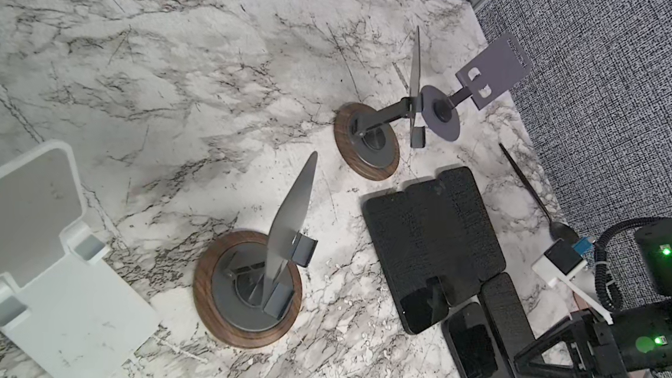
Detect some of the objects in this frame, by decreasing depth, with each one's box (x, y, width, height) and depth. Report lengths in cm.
black smartphone: [405, 180, 76, 126]; 49.1 cm
black smartphone: [362, 191, 87, 143]; 44.2 cm
gray metal phone stand: [193, 152, 124, 196]; 32.4 cm

